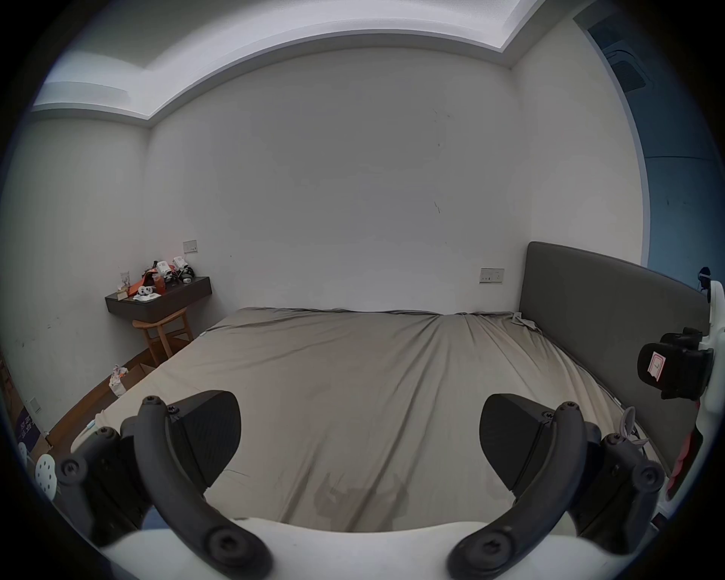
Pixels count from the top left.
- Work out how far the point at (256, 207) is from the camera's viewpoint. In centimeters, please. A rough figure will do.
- 120 centimeters
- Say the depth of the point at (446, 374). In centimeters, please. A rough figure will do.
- 74 centimeters
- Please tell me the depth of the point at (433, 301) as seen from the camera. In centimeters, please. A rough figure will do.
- 130 centimeters
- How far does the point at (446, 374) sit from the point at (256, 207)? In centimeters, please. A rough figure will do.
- 139 centimeters
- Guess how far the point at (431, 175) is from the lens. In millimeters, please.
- 1079 millimeters
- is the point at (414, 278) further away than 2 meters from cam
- no
